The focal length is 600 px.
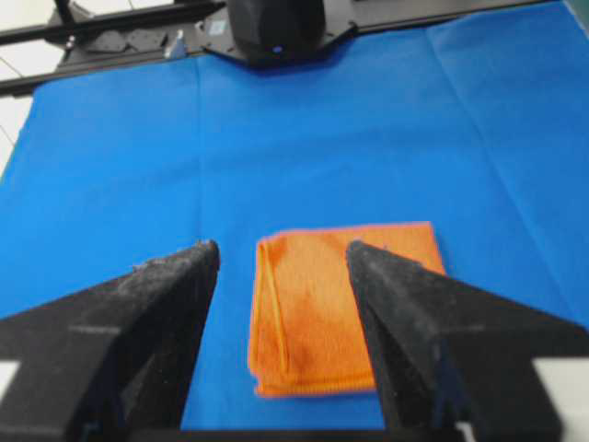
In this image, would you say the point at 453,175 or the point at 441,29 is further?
the point at 441,29

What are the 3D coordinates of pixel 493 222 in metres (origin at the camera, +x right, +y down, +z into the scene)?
(0.170, -0.006, 0.500)

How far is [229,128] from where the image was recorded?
0.647 m

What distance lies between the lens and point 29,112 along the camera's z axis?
72.1cm

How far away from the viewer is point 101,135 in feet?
2.189

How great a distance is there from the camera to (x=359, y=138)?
0.606 metres

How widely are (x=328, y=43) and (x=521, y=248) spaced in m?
0.369

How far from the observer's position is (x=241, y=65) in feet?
2.425

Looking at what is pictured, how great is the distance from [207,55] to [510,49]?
1.211 ft

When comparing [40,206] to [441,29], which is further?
[441,29]

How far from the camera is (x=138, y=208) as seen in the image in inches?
22.39

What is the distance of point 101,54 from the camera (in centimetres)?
80.8

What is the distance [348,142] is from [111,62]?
37.1cm

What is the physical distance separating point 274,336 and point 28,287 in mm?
231

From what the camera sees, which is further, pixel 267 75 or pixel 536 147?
pixel 267 75

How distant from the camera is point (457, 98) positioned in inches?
25.01

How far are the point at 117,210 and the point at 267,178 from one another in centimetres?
14.7

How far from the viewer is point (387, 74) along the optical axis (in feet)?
2.252

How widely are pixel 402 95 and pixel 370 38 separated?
0.447 ft

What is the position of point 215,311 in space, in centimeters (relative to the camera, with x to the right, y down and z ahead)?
(-5.9, 6.4, 46.7)

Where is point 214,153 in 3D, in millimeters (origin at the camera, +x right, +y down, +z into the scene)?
(-78, -79, 617)
